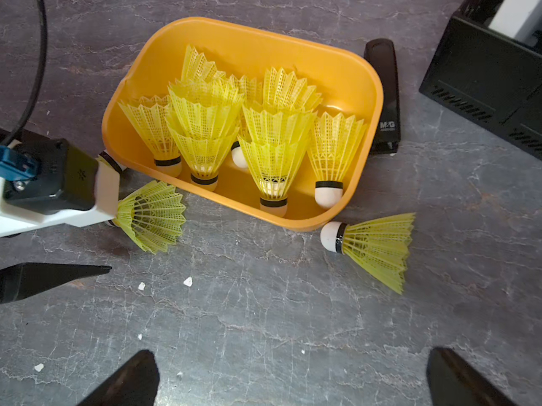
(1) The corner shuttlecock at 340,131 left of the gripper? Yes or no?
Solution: No
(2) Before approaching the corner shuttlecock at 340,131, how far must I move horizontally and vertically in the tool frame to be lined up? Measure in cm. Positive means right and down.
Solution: [4.1, -3.1]
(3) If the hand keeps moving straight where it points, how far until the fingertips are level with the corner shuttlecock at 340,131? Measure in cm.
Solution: 18.8
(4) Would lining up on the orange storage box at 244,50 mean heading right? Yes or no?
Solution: No
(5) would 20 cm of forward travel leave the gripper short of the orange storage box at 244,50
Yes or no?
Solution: Yes
